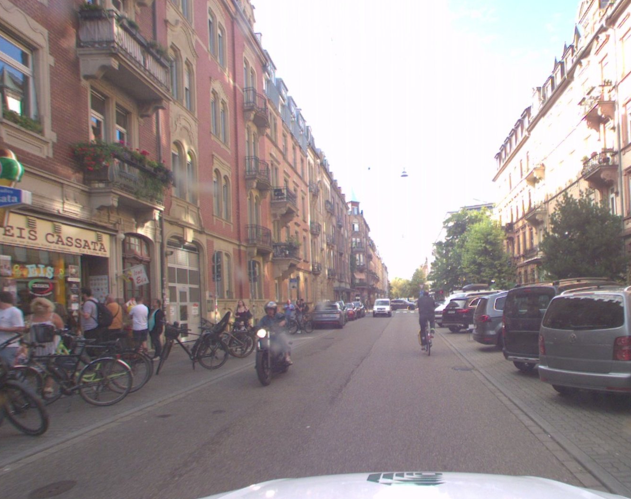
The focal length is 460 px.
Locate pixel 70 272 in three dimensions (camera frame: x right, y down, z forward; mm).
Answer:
(-5814, 642, 12535)

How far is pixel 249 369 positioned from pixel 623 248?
20388mm

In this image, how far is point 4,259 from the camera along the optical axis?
10.7 m

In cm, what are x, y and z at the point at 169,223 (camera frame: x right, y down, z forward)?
(-487, -80, 1737)

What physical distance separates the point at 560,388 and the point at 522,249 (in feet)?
132

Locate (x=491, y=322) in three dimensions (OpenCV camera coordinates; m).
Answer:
(4.96, 2.02, 12.20)

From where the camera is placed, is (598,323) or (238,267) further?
(238,267)

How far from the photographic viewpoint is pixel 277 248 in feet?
97.1

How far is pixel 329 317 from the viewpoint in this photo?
26.1m

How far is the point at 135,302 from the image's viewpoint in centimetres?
1321

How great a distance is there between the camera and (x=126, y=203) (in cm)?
1472

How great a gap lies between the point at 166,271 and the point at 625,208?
22159 millimetres

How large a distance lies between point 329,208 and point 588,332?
161ft

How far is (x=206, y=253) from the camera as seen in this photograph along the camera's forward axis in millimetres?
20257

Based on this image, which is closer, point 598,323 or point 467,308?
point 598,323

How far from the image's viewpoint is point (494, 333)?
477 inches

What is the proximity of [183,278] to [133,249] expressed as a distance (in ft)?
11.0

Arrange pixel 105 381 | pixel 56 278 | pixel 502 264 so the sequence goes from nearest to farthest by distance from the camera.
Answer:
1. pixel 105 381
2. pixel 56 278
3. pixel 502 264

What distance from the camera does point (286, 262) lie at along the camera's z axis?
29.3 m

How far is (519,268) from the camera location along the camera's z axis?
44.2m

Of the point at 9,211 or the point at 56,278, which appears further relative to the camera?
the point at 56,278

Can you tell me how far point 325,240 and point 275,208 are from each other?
19067 mm

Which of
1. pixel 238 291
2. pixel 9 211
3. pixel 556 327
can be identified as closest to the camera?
pixel 556 327
